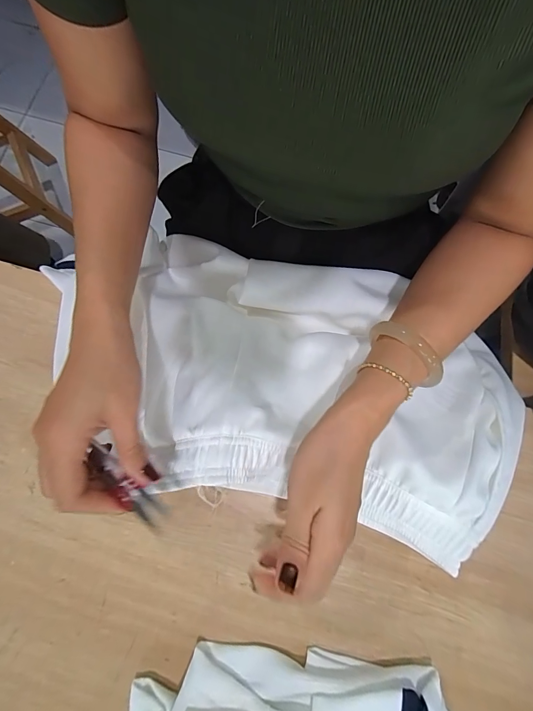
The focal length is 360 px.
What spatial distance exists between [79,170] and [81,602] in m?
0.398

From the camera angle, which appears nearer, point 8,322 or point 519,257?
point 519,257

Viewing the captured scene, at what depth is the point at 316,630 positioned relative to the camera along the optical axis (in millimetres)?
354

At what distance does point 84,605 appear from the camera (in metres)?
0.366

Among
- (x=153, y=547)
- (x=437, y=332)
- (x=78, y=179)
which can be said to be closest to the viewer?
(x=437, y=332)

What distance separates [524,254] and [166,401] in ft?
1.140

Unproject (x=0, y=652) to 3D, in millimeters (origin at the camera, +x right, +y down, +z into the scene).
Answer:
(-232, 259, 360)

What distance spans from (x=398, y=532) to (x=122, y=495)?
0.804 ft

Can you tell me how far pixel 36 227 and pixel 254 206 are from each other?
3.956 feet

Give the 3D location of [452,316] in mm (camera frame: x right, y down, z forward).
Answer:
(150, -32, 276)

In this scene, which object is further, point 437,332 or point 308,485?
point 437,332

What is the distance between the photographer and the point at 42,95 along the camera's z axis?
4.377 ft

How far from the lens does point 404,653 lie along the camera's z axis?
345 millimetres

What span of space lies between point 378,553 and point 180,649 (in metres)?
0.200

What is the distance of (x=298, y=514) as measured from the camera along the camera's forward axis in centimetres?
25.2

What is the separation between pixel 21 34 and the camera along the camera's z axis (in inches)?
55.50

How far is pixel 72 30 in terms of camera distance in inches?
9.34

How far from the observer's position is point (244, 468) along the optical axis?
12.54 inches

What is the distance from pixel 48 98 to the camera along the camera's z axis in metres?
1.347

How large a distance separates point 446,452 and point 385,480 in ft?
0.203

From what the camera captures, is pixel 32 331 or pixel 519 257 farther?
pixel 32 331

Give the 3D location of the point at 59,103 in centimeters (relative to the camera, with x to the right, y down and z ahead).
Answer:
(-80.2, -98.7, 136.5)

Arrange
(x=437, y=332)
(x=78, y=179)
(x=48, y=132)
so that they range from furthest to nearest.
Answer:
(x=48, y=132) → (x=78, y=179) → (x=437, y=332)
